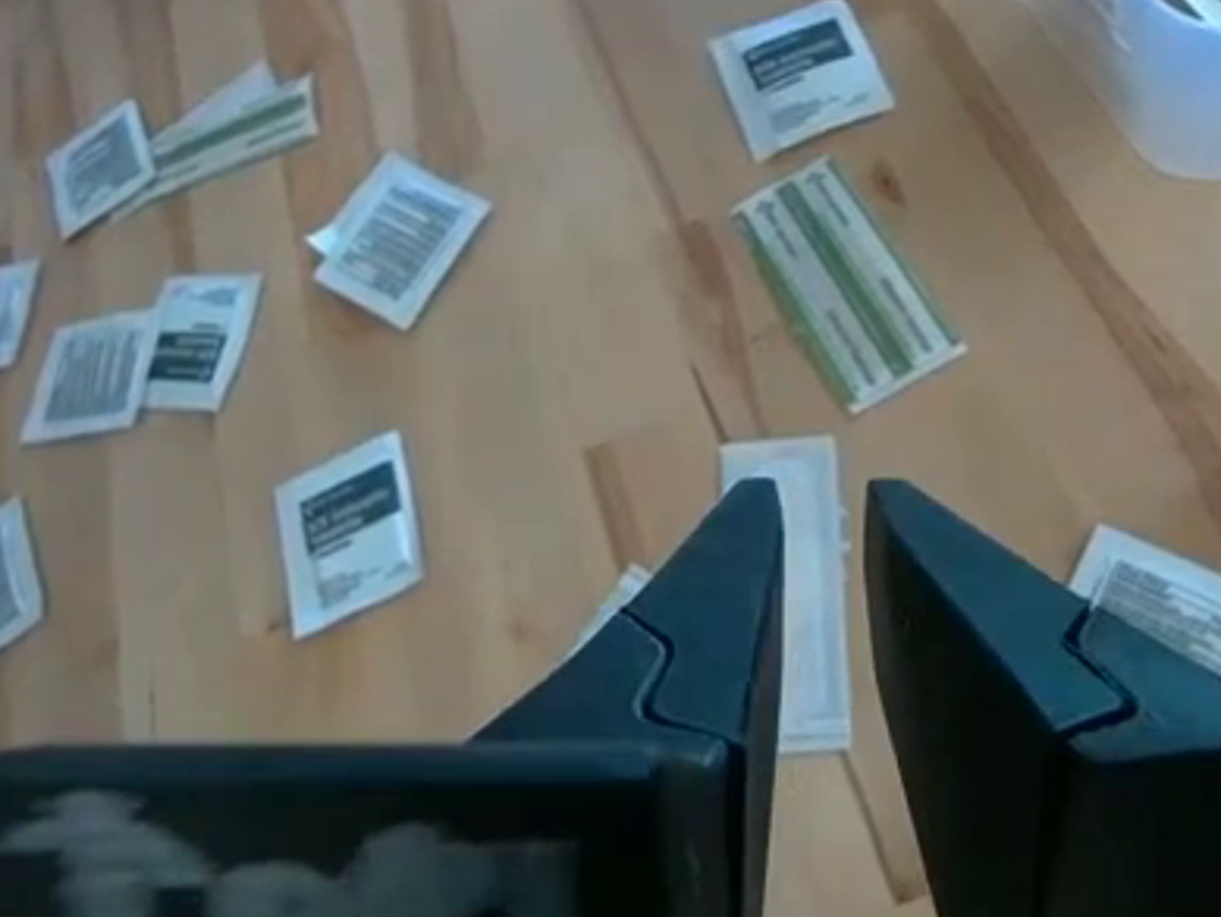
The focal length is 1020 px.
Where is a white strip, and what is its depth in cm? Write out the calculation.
Location: (823, 645)
Endpoints: (776, 442), (810, 751)
Apparent size = √((810 - 776)² + (751 - 442)²) = 311 px
Real size ≈ 8.9 cm
Distance from the camera = focal length × real size / apparent size = 1020 × 8.9 / 311 = 29.2 cm
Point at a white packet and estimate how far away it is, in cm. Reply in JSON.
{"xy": [349, 526], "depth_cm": 34.1}
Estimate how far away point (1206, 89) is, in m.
0.27
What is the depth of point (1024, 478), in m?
0.29
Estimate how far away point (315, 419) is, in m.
0.36
